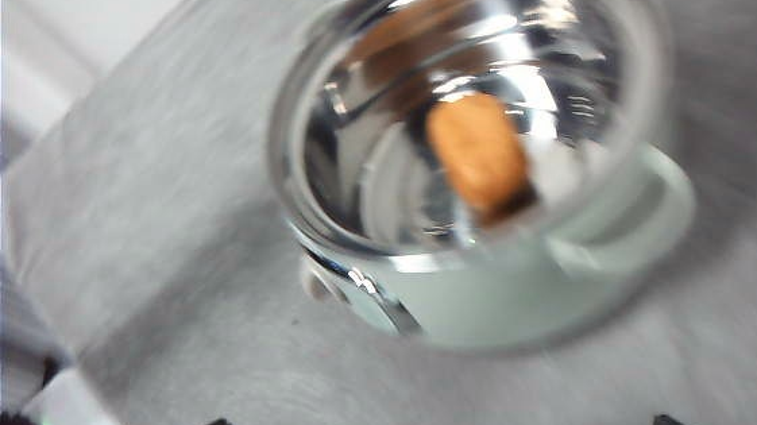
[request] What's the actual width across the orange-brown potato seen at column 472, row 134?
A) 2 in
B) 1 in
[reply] A)
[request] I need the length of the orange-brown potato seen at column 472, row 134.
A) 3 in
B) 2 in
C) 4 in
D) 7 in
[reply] A)
